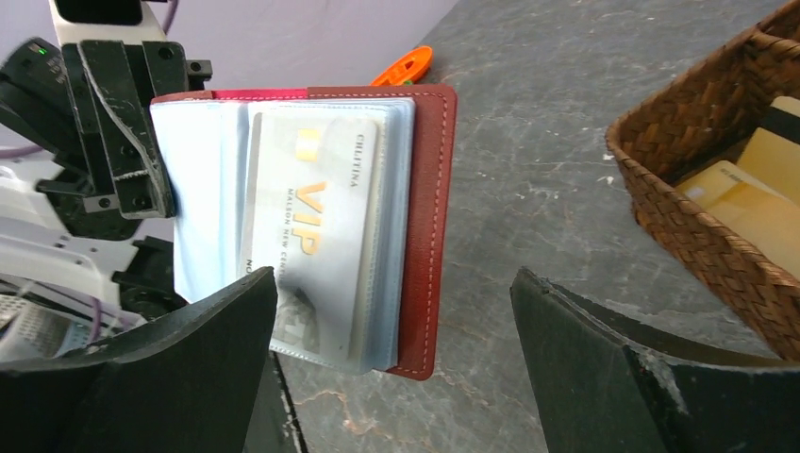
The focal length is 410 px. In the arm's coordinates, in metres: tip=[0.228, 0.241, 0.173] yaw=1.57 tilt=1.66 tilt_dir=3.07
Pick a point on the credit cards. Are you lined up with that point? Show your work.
Credit cards: at (317, 235)
Spot straight below the gripper: (393, 273)
Error right in the image ~ -0.014 m
Error up in the image ~ 0.006 m
Image right, in the arm's axes = (cos(yaw), sin(yaw)) = (cos(1.57), sin(1.57)) = (0.001, 1.000)
Image up, in the arm's axes = (-sin(yaw), cos(yaw)) = (-1.000, 0.001)
Move = error right * image right + error up * image up = -0.014 * (0.001, 1.000) + 0.006 * (-1.000, 0.001) = (-0.006, -0.014) m
New position = tip + move = (0.228, 0.241) + (-0.006, -0.014) = (0.222, 0.227) m
Length of the move = sqrt((-0.006)**2 + (-0.014)**2) = 0.015 m
Lined up (within 0.02 m)? 0.015 < 0.02, so yes
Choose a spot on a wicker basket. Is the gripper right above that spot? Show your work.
Wicker basket: at (697, 235)
Spot straight below the gripper: (393, 273)
Error right in the image ~ 0.106 m
Error up in the image ~ 0.043 m
Image right, in the arm's axes = (cos(yaw), sin(yaw)) = (cos(1.57), sin(1.57)) = (0.001, 1.000)
Image up, in the arm's axes = (-sin(yaw), cos(yaw)) = (-1.000, 0.001)
Move = error right * image right + error up * image up = 0.106 * (0.001, 1.000) + 0.043 * (-1.000, 0.001) = (-0.043, 0.106) m
New position = tip + move = (0.228, 0.241) + (-0.043, 0.106) = (0.185, 0.347) m
Length of the move = sqrt((-0.043)**2 + 0.106**2) = 0.114 m
Lined up (within 0.02 m)? 0.114 >= 0.02, so no
